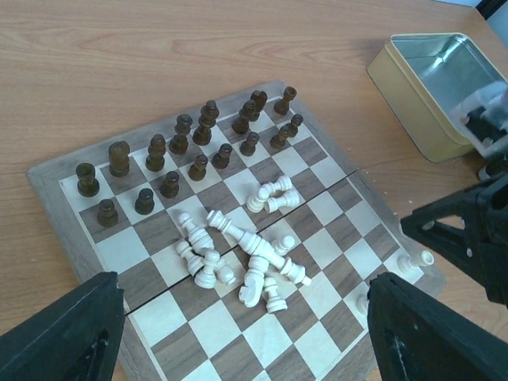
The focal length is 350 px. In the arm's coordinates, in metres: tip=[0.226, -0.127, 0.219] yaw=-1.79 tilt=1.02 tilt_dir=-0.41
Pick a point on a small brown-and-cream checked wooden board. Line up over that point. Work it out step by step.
Small brown-and-cream checked wooden board: at (186, 331)
Where the gripper would land: (167, 349)
Offset right in the picture ≈ 0.011 m
Offset up in the picture ≈ 0.013 m
Picture right, in the arm's axes = (cos(yaw), sin(yaw)) = (cos(-1.79), sin(-1.79)) = (-0.217, -0.976)
Picture up, in the arm's axes = (-sin(yaw), cos(yaw)) = (0.976, -0.217)
Move = offset right · picture right + offset up · picture up = 0.011 · (-0.217, -0.976) + 0.013 · (0.976, -0.217) = (0.010, -0.014) m
New position = tip + move = (0.226, -0.127) + (0.010, -0.014) = (0.236, -0.141) m
Distance to move = √(0.010² + (-0.014)²) = 0.017 m
Lined up already (within 0.02 m)? 0.017 < 0.02, so yes
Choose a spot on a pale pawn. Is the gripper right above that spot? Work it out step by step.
Pale pawn: at (289, 198)
Where the gripper would land: (167, 349)
Offset right in the picture ≈ 0.095 m
Offset up in the picture ≈ 0.127 m
Picture right, in the arm's axes = (cos(yaw), sin(yaw)) = (cos(-1.79), sin(-1.79)) = (-0.217, -0.976)
Picture up, in the arm's axes = (-sin(yaw), cos(yaw)) = (0.976, -0.217)
Move = offset right · picture right + offset up · picture up = 0.095 · (-0.217, -0.976) + 0.127 · (0.976, -0.217) = (0.103, -0.120) m
New position = tip + move = (0.226, -0.127) + (0.103, -0.120) = (0.329, -0.247) m
Distance to move = √(0.103² + (-0.120)²) = 0.158 m
Lined up (within 0.02 m)? 0.158 ≥ 0.02, so no
